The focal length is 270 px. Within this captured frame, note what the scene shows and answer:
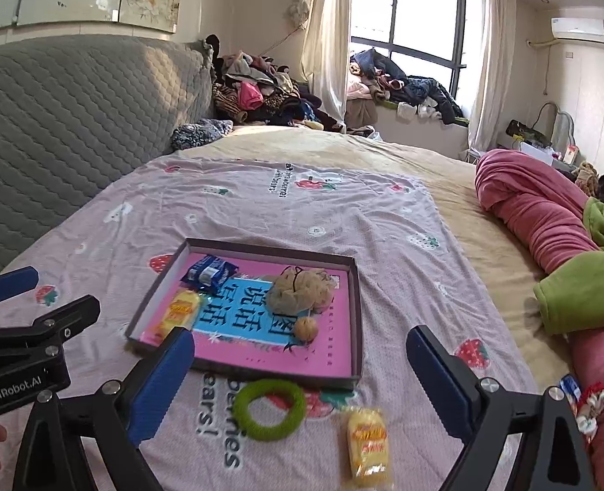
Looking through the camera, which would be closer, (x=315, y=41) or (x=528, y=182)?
(x=528, y=182)

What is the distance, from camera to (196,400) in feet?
0.845

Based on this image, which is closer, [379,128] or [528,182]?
[528,182]

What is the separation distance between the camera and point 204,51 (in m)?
1.341

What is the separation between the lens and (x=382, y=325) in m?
0.371

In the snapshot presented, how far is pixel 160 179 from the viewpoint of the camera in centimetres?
71.7

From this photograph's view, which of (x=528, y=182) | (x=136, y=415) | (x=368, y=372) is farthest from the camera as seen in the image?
(x=528, y=182)

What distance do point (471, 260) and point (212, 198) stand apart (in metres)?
0.631

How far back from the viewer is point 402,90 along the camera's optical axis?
2329 mm

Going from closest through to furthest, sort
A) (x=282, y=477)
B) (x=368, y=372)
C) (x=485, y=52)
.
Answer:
(x=282, y=477) → (x=368, y=372) → (x=485, y=52)

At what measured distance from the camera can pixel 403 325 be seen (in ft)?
1.199

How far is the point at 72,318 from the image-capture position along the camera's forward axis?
10.8 cm

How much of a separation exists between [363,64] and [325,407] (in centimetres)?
295.3

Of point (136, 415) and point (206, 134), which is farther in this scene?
point (206, 134)

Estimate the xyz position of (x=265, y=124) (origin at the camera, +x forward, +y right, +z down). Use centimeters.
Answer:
(165.0, -24.2, -79.1)

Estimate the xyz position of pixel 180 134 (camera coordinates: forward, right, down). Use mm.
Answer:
(1115, -571, -525)

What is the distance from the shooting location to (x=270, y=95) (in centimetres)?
165.9

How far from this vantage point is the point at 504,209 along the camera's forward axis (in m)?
0.669

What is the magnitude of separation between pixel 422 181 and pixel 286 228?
2.117 feet

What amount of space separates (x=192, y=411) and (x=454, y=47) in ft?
12.874

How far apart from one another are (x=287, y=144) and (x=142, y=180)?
70.2cm

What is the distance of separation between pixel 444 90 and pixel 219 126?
2.505 meters

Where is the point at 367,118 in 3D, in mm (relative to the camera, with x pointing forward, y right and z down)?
(2400, 640, -1246)
